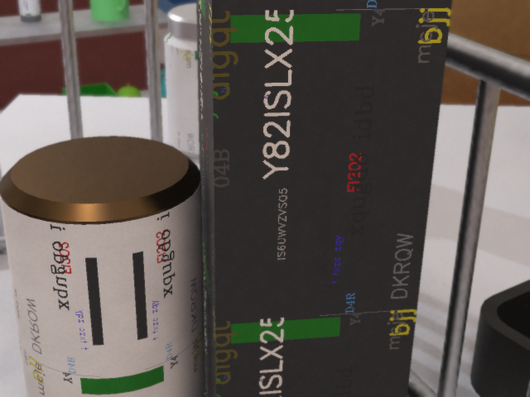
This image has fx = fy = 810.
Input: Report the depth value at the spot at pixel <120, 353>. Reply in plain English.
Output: Estimated at 26.2 centimeters.
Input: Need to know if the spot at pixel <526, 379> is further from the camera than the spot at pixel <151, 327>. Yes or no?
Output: yes
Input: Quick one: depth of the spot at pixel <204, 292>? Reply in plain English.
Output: 31.8 centimeters or so.
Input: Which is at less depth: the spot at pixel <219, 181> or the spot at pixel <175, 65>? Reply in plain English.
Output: The spot at pixel <219, 181>.
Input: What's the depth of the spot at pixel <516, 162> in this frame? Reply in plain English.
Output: Looks like 60.0 centimeters.
